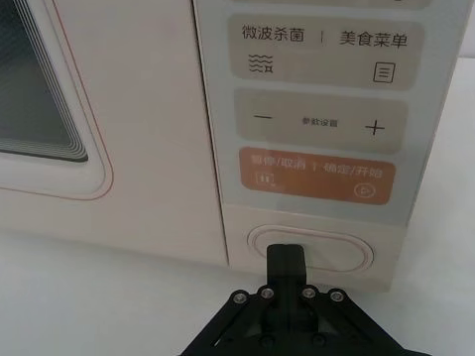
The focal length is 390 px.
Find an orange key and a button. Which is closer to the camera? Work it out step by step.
Orange key: pixel (315, 176), depth ≈ 15.2 cm
Button: pixel (340, 252), depth ≈ 17.7 cm
Depths: 15.2 < 17.7
Closer to the camera: orange key
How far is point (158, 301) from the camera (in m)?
0.21
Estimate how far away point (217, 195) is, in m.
0.17
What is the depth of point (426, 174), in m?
0.28
